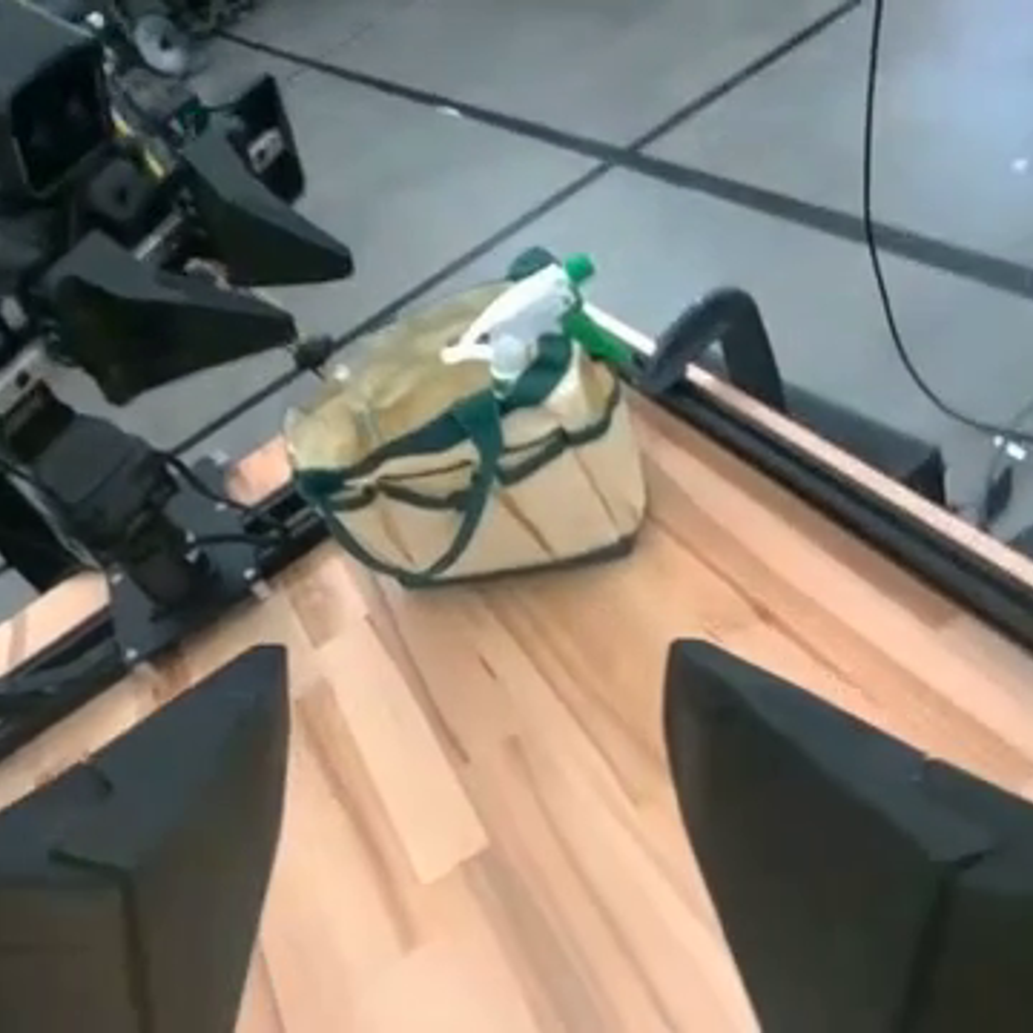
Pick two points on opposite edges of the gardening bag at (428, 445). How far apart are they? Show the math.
Actual span ≈ 18.8 cm
Endpoints: (294, 473), (623, 407)
Apparent span = √((623 - 294)² + (473 - 407)²) = 336 px
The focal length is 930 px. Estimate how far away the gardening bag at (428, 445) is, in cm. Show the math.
Distance = focal length × actual span / apparent span = 930 × 18.8 / 336 = 52.0 cm
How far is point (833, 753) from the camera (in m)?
0.076
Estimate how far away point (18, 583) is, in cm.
281.0
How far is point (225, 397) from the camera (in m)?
2.969
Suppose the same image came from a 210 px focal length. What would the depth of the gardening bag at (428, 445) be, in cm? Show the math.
Distance = focal length × actual span / apparent span = 210 × 18.8 / 336 = 11.8 cm
